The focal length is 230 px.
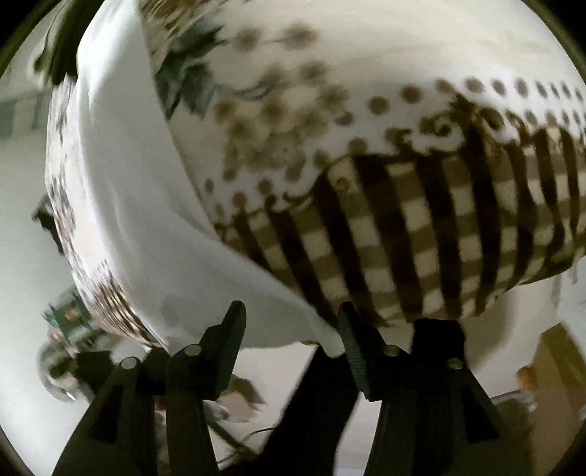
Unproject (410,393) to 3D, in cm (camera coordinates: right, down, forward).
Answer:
(3.7, 4.2, 5.1)

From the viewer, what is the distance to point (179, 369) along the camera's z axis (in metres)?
0.060

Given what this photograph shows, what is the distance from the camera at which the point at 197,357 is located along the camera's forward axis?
0.068m

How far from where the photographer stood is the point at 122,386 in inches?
1.88

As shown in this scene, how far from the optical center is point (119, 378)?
0.164 feet

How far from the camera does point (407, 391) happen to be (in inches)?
2.06

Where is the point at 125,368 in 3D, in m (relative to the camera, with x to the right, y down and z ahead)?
(-0.057, 0.040, 0.055)

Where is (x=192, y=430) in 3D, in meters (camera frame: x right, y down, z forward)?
(-0.025, 0.045, 0.040)

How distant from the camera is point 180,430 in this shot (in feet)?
0.129

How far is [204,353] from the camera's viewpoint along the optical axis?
0.232 feet

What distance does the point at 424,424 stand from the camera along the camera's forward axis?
0.135ft

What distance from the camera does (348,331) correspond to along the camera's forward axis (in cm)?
8.9
